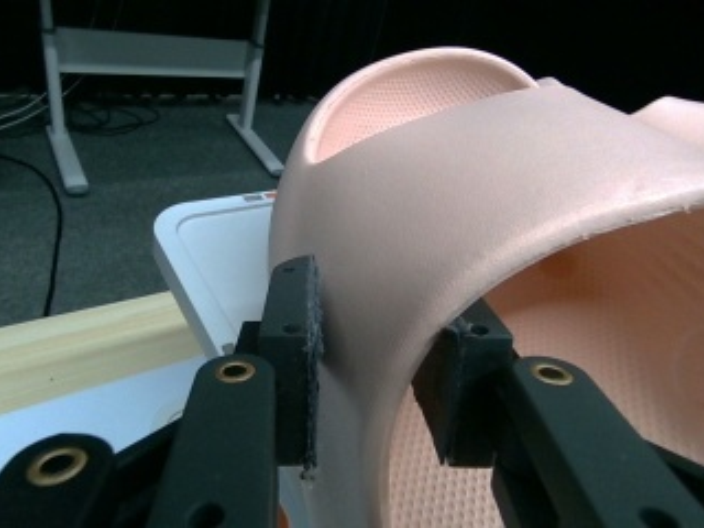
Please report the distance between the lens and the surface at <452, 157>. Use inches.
3.8 inches

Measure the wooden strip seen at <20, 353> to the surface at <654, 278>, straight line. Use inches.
15.4 inches

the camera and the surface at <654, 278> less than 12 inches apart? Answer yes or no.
yes

